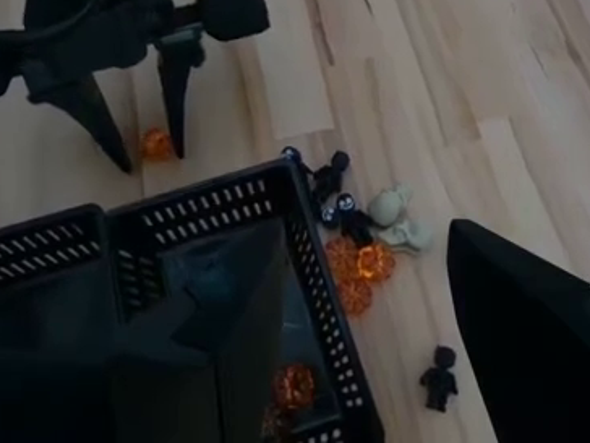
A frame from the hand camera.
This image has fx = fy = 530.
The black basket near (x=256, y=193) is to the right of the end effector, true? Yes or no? no
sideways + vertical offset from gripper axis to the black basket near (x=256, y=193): Left by 4.5 cm / down by 7.5 cm.
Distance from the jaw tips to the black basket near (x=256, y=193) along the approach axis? Approx. 18.8 cm.
